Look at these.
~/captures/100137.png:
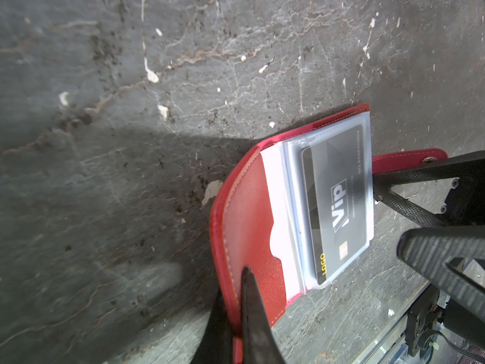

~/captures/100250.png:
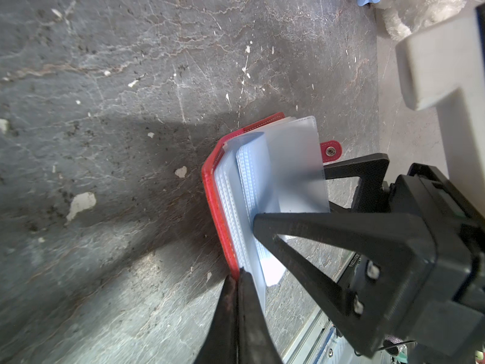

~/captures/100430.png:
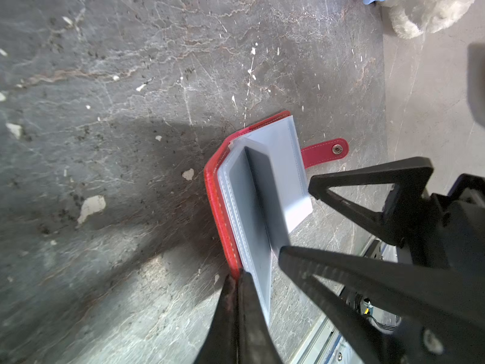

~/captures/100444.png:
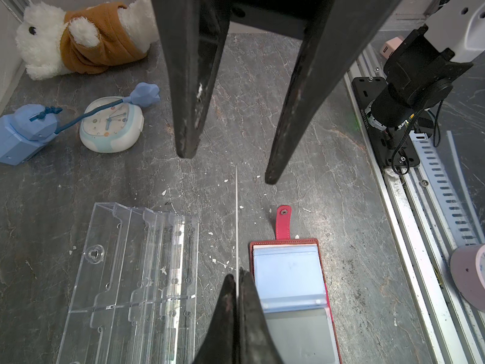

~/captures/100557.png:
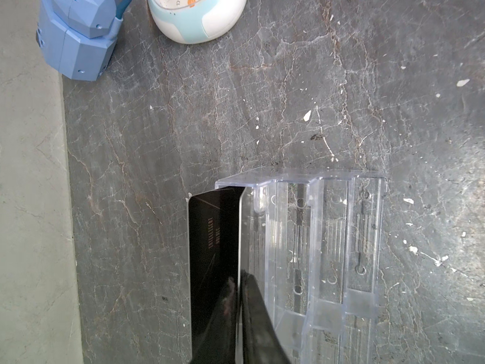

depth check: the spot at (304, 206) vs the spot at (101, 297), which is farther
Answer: The spot at (101, 297)
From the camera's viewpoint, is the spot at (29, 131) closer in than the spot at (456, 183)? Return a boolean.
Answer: False
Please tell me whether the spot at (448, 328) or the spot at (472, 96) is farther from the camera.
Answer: The spot at (448, 328)
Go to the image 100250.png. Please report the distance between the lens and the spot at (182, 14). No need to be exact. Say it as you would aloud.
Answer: Five inches
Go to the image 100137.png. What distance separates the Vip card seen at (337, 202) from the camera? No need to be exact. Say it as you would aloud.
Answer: Five inches
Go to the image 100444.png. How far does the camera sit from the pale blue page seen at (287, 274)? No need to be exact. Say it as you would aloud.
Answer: Twelve inches
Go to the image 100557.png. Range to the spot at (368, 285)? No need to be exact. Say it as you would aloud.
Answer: Seven inches
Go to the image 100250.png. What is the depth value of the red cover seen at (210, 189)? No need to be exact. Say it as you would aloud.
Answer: Three inches
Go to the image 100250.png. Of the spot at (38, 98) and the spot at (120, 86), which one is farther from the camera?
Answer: The spot at (120, 86)
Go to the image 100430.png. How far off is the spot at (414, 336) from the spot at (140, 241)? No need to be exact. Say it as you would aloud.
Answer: Five inches
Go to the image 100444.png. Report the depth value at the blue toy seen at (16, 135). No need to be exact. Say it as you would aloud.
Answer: Twelve inches
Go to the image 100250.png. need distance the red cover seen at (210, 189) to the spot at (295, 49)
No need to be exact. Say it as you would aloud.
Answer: Eight inches
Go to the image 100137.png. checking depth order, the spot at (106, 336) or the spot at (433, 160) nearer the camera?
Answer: The spot at (106, 336)
